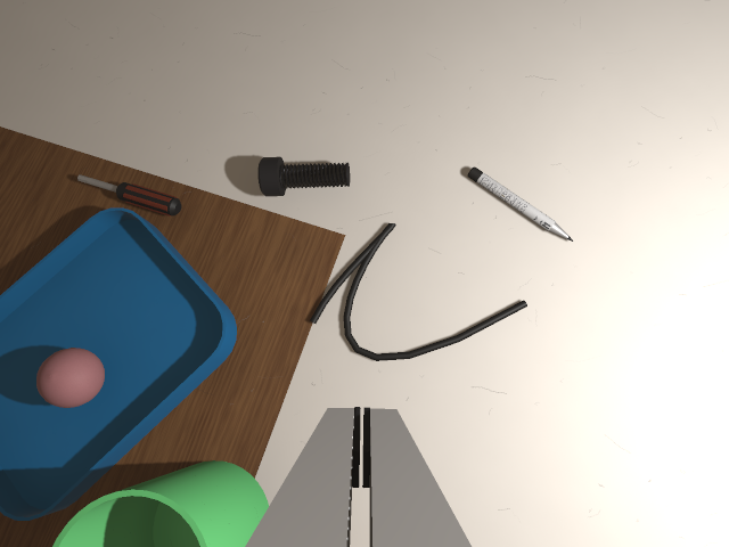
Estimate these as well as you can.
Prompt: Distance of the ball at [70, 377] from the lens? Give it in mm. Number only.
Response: 337

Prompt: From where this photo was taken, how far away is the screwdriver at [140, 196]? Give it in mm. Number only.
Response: 397

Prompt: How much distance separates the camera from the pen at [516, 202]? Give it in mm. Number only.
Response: 379

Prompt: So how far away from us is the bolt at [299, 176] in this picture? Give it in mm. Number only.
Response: 384

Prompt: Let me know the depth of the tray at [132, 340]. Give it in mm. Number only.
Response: 381

